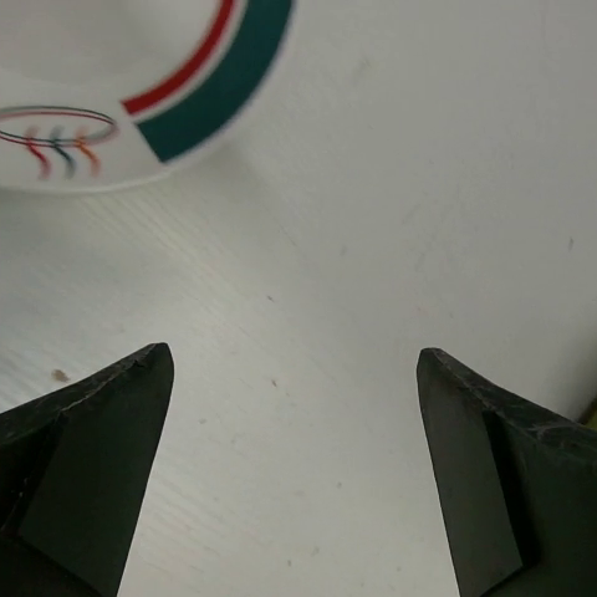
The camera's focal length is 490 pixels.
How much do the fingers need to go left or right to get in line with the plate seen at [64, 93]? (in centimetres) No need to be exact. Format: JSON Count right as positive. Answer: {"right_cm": -8}
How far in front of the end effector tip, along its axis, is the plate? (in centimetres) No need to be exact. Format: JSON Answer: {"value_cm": 9}
